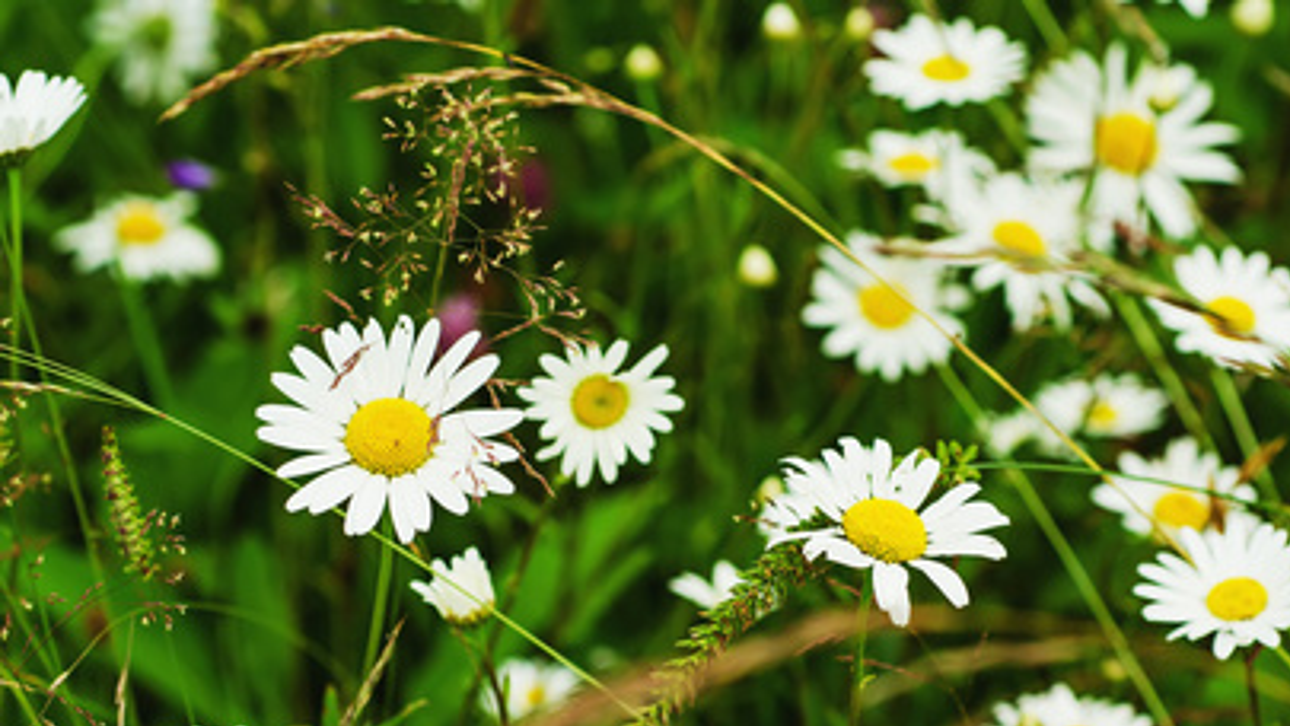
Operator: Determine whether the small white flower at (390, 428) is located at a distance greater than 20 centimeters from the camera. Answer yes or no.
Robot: Yes
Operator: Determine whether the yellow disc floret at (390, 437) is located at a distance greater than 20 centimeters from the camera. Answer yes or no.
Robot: Yes
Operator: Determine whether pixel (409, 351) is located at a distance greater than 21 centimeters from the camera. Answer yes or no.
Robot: Yes
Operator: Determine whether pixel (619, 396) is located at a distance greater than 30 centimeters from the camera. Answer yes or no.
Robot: Yes
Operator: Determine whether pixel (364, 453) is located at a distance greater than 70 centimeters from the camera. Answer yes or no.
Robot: No
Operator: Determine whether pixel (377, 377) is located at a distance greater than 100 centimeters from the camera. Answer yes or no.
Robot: No
